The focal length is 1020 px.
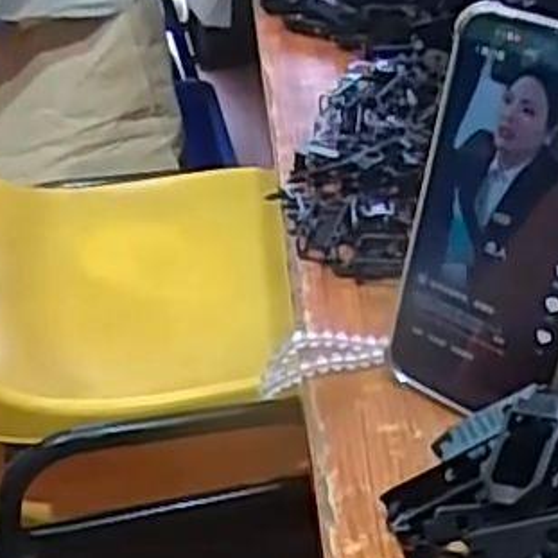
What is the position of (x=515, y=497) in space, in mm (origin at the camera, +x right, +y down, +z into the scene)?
(84, 78, 363)

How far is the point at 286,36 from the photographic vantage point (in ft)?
2.581

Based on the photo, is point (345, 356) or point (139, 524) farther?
point (139, 524)

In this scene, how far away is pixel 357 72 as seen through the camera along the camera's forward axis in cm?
68.5

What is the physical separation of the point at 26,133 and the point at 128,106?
0.118 meters

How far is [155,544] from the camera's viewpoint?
77.6 centimetres

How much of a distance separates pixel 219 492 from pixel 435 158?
1.322 feet

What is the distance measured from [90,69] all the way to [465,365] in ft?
2.656

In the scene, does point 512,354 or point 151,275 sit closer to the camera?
point 512,354

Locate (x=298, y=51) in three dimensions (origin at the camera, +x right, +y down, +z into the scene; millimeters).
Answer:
(15, -174, 779)

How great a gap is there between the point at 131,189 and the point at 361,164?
1.327 feet

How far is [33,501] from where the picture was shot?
77.3 centimetres

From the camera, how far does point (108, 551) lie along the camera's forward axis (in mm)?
780

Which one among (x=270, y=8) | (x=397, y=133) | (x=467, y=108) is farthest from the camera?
(x=270, y=8)

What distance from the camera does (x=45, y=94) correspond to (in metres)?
1.120

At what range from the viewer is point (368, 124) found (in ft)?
2.037

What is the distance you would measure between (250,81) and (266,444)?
1214mm

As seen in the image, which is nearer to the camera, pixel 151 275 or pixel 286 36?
pixel 286 36

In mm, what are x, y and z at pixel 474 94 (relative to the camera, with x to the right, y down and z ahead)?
(78, -74, 406)

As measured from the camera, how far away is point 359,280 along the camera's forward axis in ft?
1.745

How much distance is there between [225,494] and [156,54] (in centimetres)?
59.1

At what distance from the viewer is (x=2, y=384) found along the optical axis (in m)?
0.717

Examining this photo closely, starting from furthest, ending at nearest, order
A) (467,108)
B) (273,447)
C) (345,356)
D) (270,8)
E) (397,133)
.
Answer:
1. (270,8)
2. (273,447)
3. (397,133)
4. (345,356)
5. (467,108)
